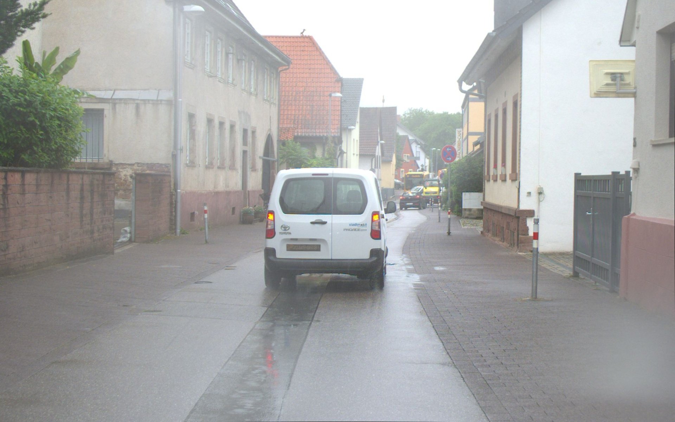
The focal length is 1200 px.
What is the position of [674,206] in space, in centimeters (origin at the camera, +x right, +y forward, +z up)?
(392, 1393, 0)

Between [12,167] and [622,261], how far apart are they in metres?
9.29

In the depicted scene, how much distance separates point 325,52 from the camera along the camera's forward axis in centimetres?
6835

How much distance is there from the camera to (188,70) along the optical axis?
111ft

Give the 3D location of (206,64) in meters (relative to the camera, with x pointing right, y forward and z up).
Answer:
(-3.93, 36.74, 4.32)

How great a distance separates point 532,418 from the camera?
26.3ft

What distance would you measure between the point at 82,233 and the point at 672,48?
1059 cm

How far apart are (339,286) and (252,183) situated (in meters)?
27.9

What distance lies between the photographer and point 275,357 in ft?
56.6

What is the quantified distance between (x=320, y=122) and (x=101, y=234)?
4366 cm

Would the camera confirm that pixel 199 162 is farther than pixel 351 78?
No

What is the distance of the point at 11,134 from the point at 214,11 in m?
15.5

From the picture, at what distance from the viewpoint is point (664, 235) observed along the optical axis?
13855 millimetres

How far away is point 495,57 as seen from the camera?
3156cm

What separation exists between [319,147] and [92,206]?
43.8 m

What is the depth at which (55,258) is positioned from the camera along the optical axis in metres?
18.9

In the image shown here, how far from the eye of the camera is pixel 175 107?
33.6m

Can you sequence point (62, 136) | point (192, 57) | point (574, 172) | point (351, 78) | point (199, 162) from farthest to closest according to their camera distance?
point (351, 78) > point (199, 162) > point (192, 57) > point (574, 172) > point (62, 136)

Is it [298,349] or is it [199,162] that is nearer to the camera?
[298,349]

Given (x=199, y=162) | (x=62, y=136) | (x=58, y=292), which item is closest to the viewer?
(x=58, y=292)

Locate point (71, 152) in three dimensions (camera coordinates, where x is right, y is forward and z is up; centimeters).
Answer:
(-419, 1913, 85)

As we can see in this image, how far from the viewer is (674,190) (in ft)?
45.8

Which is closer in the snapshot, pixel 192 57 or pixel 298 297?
pixel 298 297
